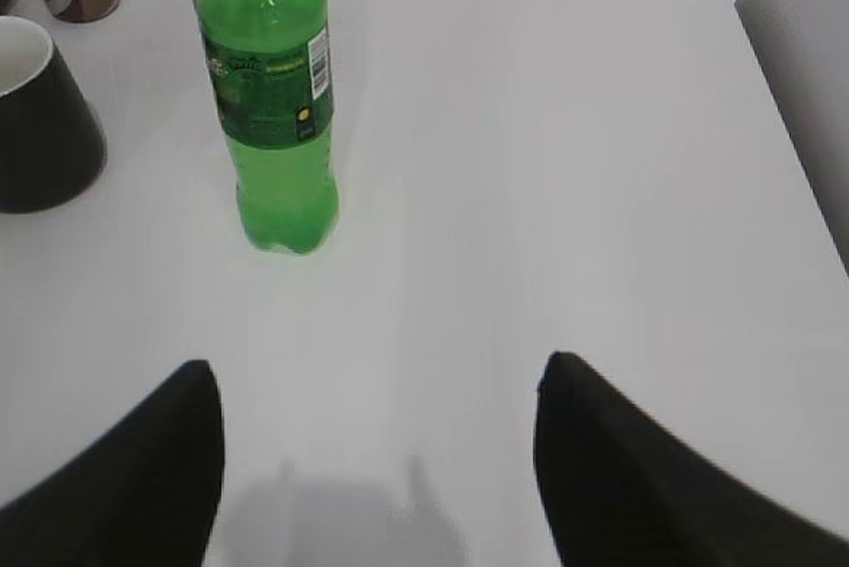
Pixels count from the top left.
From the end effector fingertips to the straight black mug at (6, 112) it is 33.4 cm.
